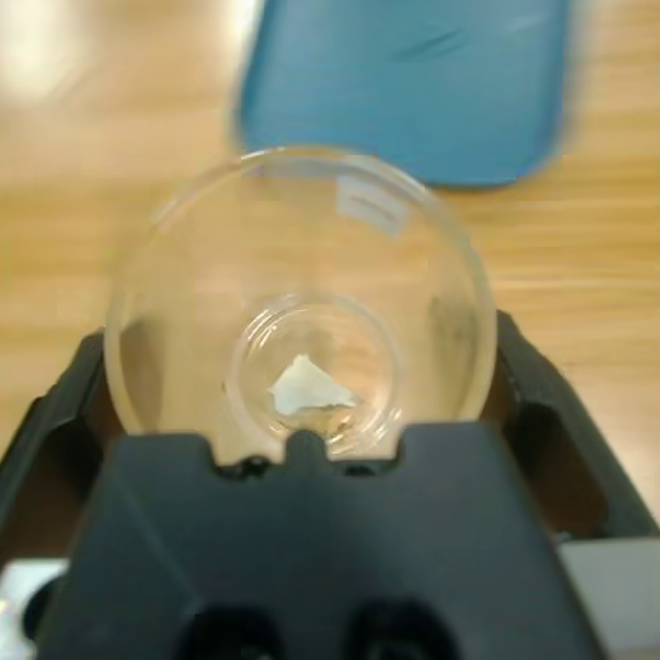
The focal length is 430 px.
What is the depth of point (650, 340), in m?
0.194
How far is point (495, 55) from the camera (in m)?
0.221
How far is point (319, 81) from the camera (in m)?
0.235
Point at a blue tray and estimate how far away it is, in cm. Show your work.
Location: (425, 71)
Endpoints: (244, 78), (563, 78)
Size in pixels = 563 - 244 = 319 px
Actual size ≈ 16.6 cm
Distance from the camera = focal length * actual size / size in pixels = 430 * 16.6 / 319 = 22.4 cm
